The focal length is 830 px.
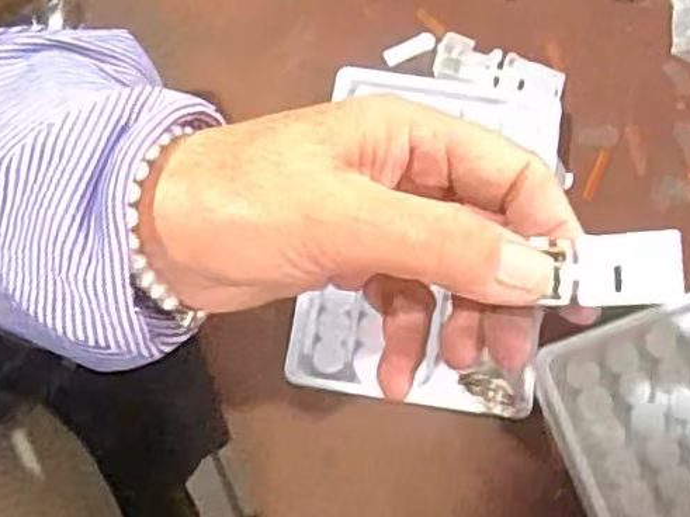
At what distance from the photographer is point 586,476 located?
0.30 meters

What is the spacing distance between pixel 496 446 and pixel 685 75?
0.18m

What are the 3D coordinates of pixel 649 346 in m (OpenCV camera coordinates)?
(0.114, 0.032, 0.310)

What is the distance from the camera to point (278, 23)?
354 mm

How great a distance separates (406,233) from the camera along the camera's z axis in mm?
221

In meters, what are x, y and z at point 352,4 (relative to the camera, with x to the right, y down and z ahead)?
(0.003, -0.112, 0.354)

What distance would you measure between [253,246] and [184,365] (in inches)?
4.55

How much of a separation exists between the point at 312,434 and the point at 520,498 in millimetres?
83

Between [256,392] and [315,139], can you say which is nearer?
[315,139]

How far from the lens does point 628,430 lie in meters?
0.30

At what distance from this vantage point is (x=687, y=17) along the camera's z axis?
27.4 cm

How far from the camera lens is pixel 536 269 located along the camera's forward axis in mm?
228

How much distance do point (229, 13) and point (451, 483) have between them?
21.6 centimetres

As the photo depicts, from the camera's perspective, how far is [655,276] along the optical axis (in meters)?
0.22

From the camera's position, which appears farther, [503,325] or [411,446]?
[411,446]

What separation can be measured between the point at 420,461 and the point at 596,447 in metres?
0.07

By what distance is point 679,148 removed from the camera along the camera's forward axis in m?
0.35

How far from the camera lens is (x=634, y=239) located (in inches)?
8.93

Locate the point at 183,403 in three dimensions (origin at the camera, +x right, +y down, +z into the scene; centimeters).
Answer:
(-6.2, 5.5, 33.0)

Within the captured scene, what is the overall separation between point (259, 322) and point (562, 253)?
0.444 feet

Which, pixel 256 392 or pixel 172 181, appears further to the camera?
pixel 256 392
